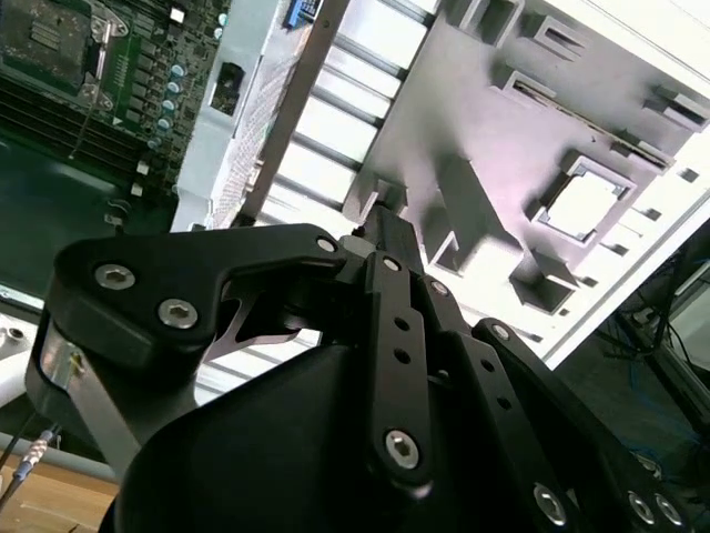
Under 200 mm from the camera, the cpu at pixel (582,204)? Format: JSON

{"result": false}

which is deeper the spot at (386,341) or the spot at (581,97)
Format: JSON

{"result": "spot at (581,97)"}

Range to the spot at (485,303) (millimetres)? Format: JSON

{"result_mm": 434}

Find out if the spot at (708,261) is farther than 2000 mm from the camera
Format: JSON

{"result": false}

